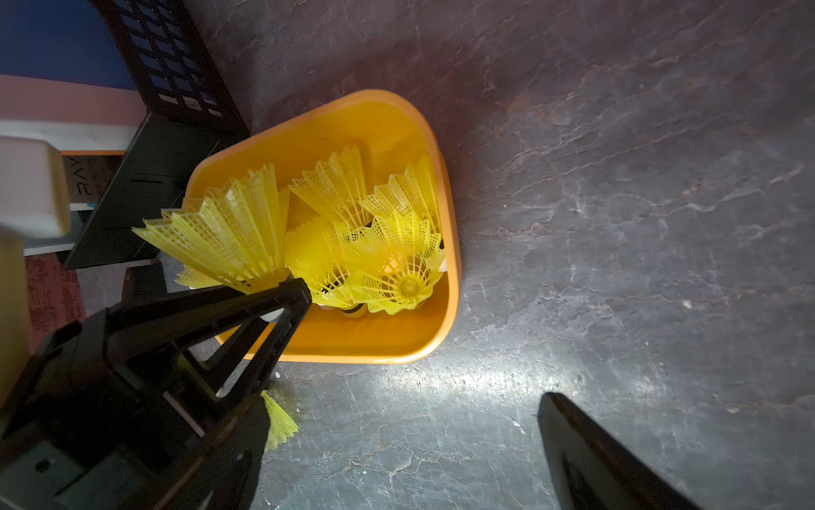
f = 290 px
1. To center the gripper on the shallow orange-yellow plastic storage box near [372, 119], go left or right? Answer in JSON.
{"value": "left"}
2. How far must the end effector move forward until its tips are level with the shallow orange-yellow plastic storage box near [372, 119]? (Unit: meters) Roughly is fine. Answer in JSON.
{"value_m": 0.15}
